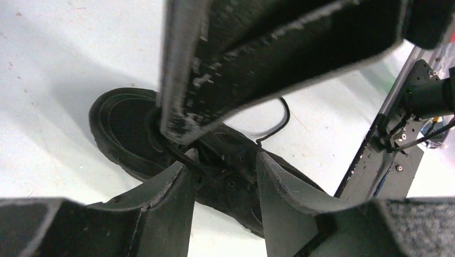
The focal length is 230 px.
* **sensor-to-shoe near (122, 107) distance (centimeters):** 21.3
* **the shoe near (122, 107) lateral side relative to the gripper:** left
